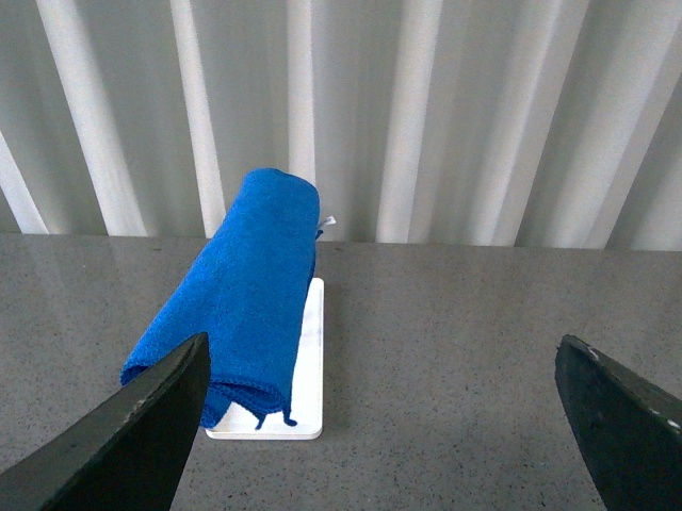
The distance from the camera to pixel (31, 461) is 6.1 cm.
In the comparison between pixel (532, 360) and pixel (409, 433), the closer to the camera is pixel (409, 433).
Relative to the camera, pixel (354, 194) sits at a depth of 68.2 cm.
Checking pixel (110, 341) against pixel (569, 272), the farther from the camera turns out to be pixel (569, 272).
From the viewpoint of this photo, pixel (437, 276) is 62.2 cm away.
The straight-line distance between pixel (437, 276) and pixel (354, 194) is 18.6 cm.
